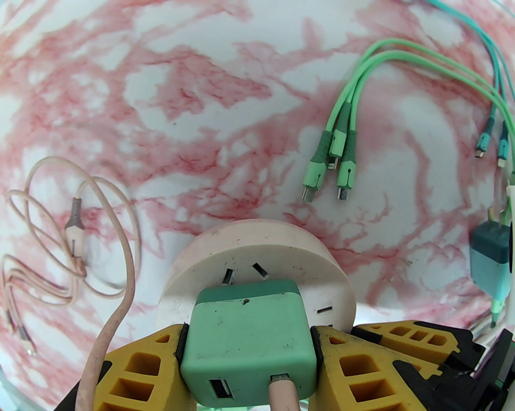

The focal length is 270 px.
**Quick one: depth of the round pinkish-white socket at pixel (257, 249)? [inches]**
About 4.2 inches

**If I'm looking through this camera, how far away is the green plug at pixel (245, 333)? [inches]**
About 3.0 inches

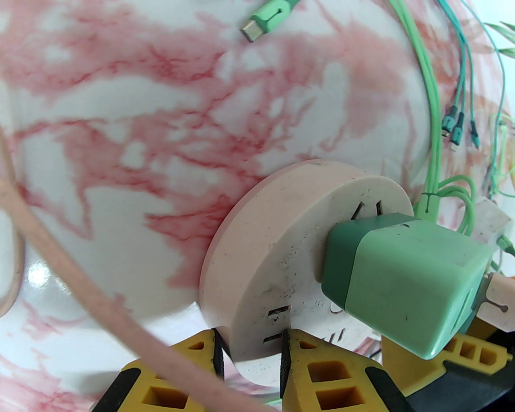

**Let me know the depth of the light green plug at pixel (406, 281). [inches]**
About 2.3 inches

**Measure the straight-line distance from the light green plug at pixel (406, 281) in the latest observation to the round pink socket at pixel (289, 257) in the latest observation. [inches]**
About 1.4 inches

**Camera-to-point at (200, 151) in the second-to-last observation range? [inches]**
About 5.8 inches

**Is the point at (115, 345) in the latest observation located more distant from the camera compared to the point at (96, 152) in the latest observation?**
Yes

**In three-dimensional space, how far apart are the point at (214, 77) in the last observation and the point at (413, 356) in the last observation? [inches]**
About 5.0 inches

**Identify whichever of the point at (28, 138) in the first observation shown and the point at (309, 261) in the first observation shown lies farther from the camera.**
The point at (28, 138) in the first observation shown

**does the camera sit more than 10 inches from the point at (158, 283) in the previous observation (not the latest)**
No

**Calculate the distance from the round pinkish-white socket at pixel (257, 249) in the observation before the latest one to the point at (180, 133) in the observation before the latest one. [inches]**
About 3.2 inches

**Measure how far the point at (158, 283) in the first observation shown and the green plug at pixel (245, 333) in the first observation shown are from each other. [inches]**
About 4.0 inches

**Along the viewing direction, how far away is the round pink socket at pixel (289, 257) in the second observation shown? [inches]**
About 3.1 inches

